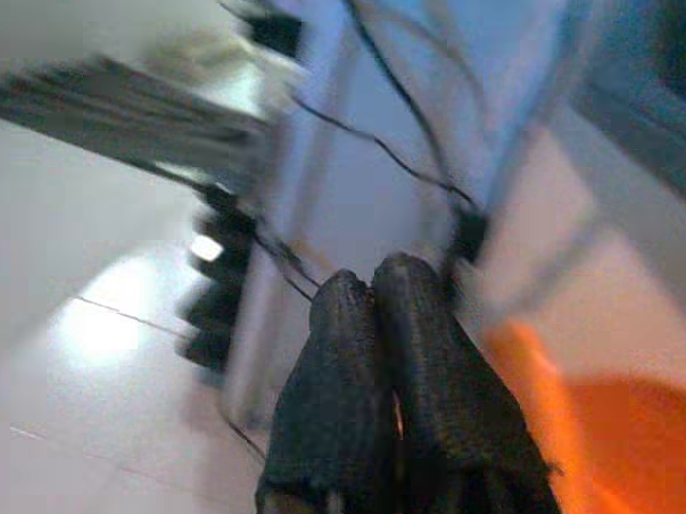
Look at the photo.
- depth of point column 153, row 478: 27 inches.
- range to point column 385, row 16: 17 inches.
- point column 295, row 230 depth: 22 inches.
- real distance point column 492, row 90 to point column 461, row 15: 3 inches.
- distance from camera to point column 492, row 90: 18 inches.
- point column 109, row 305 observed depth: 36 inches.
